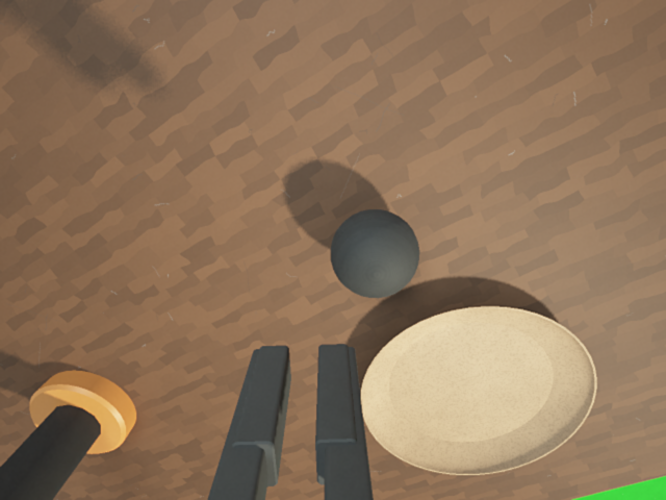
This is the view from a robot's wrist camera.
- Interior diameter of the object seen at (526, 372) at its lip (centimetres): 18
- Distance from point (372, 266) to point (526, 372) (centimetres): 19
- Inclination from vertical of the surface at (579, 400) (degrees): 54
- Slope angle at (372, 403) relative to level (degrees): 33
